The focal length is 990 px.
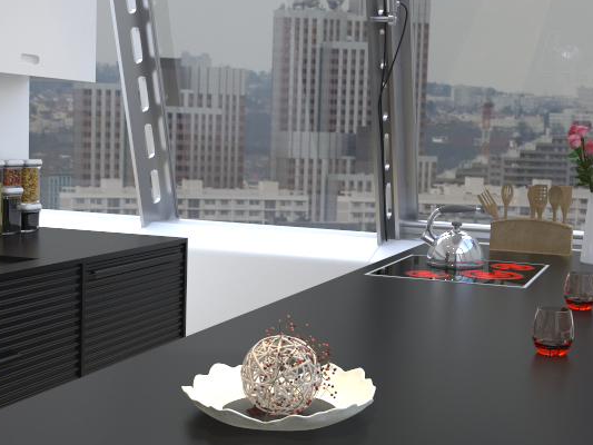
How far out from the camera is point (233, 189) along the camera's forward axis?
6.24 meters

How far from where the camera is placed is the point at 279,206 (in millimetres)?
6154

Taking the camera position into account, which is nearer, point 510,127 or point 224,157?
point 510,127

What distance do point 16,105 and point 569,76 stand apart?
9.21 feet

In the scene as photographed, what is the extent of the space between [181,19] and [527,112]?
2.12 m

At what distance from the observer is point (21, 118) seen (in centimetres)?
458

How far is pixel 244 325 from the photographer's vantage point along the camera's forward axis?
8.17ft

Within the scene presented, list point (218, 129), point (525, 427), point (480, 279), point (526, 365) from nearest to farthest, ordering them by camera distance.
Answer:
point (525, 427) → point (526, 365) → point (480, 279) → point (218, 129)

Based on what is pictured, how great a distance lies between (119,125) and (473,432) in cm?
504

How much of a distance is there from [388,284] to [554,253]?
1253 millimetres

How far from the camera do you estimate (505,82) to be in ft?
17.6

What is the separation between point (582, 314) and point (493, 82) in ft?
9.26

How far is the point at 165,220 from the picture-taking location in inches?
252

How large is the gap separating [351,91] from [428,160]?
1.98 ft

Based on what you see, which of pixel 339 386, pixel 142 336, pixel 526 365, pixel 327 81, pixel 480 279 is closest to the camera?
pixel 339 386

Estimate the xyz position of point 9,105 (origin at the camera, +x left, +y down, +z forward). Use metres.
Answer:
(1.26, -0.52, 4.50)

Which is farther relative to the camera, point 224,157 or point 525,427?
point 224,157

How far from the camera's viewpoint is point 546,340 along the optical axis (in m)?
2.21

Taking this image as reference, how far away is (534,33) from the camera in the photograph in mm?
5200

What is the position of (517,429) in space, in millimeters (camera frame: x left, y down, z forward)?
(-376, 353, 1653)

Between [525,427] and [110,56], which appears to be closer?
[525,427]

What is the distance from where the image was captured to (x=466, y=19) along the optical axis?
17.4ft

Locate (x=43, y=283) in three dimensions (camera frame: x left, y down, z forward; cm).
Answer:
(86, 21, 345)
